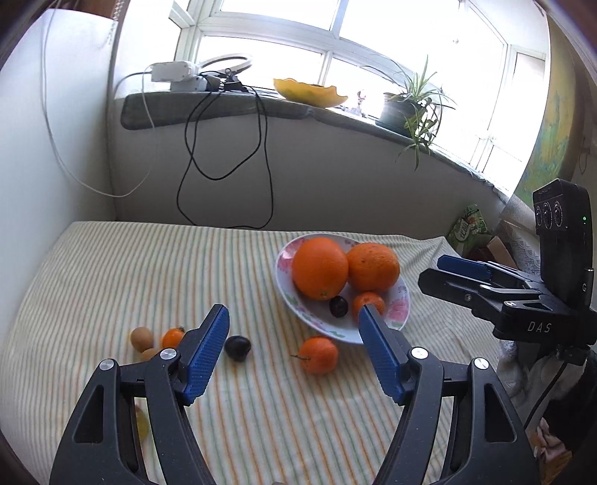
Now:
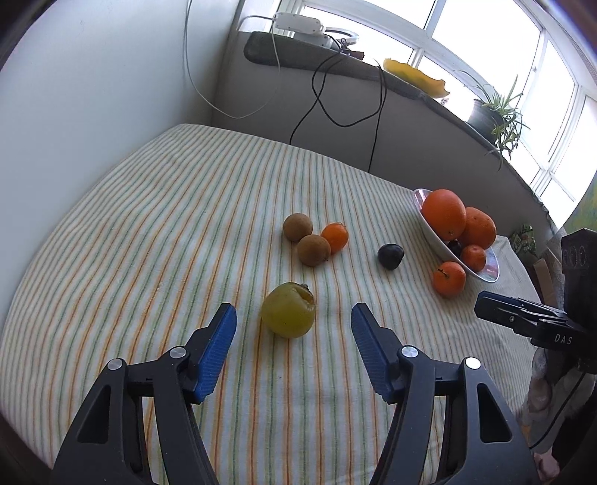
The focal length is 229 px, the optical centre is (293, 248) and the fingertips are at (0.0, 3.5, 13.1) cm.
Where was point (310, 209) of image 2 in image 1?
[163, 309]
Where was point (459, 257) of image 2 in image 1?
[340, 319]
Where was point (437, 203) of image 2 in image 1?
[305, 262]
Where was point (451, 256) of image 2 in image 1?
[318, 329]
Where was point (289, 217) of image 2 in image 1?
[133, 331]
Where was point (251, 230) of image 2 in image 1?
[111, 347]
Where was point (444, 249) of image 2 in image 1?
[306, 323]
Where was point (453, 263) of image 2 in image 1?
[317, 340]
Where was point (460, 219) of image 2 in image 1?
[335, 276]
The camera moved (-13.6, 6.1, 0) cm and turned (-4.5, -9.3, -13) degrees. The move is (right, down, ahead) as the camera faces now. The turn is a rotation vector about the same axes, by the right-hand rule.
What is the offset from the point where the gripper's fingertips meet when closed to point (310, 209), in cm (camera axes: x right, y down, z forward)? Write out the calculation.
In image 1: (163, 309)
Lens distortion: too large to triangulate
Estimated depth ~ 24.4 cm
Right of the camera = (x - centre x) * depth / focal length = (310 - 293) * 24.4 / 229 = 1.8 cm
Down from the camera = (y - centre y) * depth / focal length = (209 - 248) * 24.4 / 229 = -4.2 cm
Offset = (right, down, depth) - fingertips = (1.8, -4.2, 24.4) - (0.0, 3.5, 13.1) = (1.8, -7.7, 11.3) cm
Would the fingertips close on that exact spot? no
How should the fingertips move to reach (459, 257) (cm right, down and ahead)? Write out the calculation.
In image 1: (340, 319)
Lens distortion: too large to triangulate
Estimated depth ~ 24.8 cm
Right of the camera ~ 22.2 cm
Down from the camera ~ 1.2 cm
Offset = (right, down, depth) - fingertips = (22.2, 1.2, 24.8) - (0.0, 3.5, 13.1) = (22.2, -2.3, 11.7) cm
Would the fingertips close on that exact spot? no
